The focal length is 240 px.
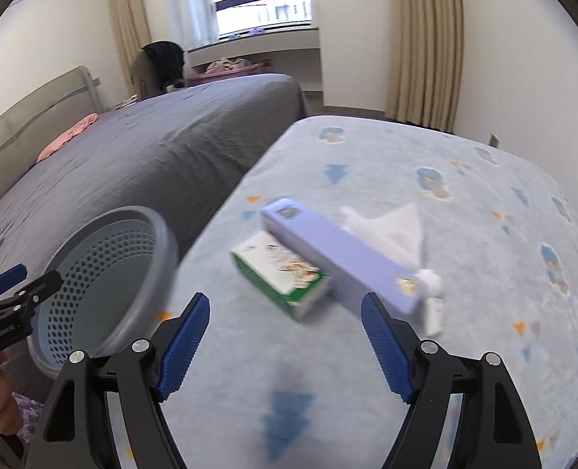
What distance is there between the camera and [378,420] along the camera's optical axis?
122mm

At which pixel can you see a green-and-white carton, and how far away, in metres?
[280,276], 0.184 metres

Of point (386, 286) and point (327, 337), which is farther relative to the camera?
point (327, 337)

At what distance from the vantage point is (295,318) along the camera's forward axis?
18.1cm

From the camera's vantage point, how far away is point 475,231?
23.1 centimetres

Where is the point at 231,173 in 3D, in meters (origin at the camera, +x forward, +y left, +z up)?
(0.661, 0.162, 0.175)

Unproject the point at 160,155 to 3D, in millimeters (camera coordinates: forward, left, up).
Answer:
(456, 280, 174)

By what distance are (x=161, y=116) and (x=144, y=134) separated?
172mm

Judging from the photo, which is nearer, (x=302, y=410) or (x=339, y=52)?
(x=302, y=410)

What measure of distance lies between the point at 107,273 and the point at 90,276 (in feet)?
0.114

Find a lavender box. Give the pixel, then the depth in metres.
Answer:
(343,253), 0.174 metres

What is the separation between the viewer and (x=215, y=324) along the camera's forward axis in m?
0.187

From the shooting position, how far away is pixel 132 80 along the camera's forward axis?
4.353 feet

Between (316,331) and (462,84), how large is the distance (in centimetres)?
185.4

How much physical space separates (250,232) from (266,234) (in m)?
0.047

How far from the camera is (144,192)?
0.421 m

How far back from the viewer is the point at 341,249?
178 millimetres

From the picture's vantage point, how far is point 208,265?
0.764 ft

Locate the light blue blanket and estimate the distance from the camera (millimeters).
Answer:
[461,176], 313 millimeters

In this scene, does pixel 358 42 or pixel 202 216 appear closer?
pixel 202 216
